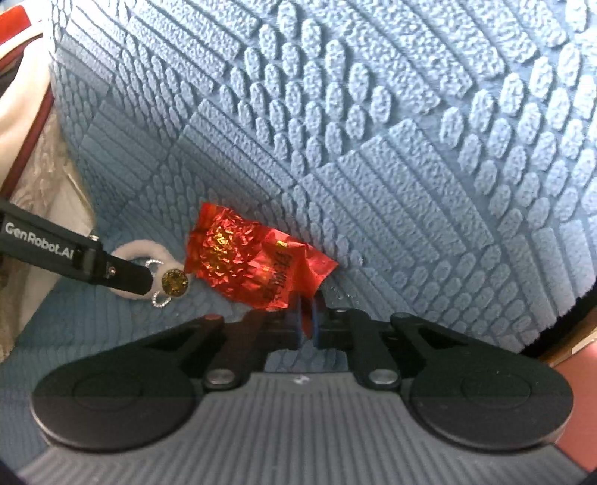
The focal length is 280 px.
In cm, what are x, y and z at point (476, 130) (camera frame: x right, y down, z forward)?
(5.7, -3.4, 7.3)

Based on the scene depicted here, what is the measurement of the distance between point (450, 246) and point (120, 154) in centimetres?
19.1

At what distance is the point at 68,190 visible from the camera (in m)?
0.172

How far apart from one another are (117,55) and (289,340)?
16.0 cm

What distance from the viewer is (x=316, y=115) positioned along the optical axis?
96 mm

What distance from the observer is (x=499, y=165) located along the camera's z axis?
76 millimetres

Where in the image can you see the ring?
(140, 248)

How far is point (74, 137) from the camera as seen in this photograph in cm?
14.4

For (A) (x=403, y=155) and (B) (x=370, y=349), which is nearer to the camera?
(B) (x=370, y=349)

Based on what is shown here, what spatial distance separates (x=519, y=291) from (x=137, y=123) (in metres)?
0.214

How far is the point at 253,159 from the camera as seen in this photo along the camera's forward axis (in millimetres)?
121

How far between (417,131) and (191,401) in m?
0.100

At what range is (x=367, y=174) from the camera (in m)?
0.102

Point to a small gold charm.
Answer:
(174, 282)

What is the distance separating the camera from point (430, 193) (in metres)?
0.095

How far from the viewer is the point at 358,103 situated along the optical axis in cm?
8.7

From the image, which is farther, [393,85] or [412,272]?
[412,272]

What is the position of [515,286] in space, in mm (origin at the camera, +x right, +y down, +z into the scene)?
(96, 24, 96)

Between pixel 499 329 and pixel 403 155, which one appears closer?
pixel 403 155
